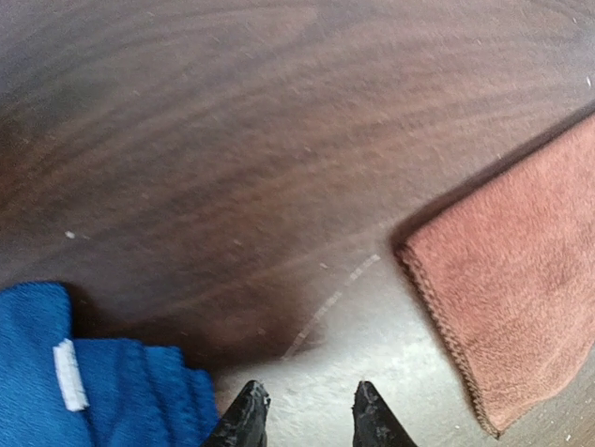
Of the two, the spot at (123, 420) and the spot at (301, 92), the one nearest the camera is the spot at (123, 420).
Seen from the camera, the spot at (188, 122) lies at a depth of 11.0 cm.
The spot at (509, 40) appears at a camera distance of 12.8 cm.
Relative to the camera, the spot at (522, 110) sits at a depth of 12.8 cm.
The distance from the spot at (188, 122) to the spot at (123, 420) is 10.9 cm.
